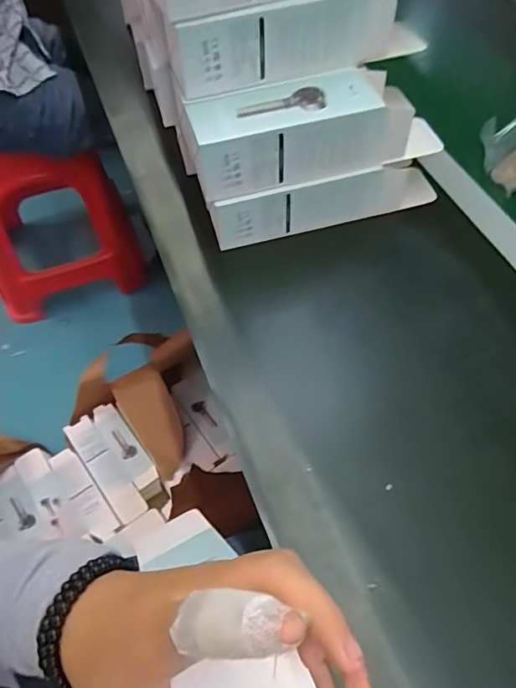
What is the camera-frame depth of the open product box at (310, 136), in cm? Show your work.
Edge pixels: (189, 155), (414, 109)
Physical span across the view ≈ 20.6 cm
Apparent span = √((414 − 189)² + (155 − 109)²) = 230 px
Focal length ≈ 490 px
Distance from the camera = focal length × physical span ÷ apparent span = 490 × 20.6 ÷ 230 = 43.9 cm
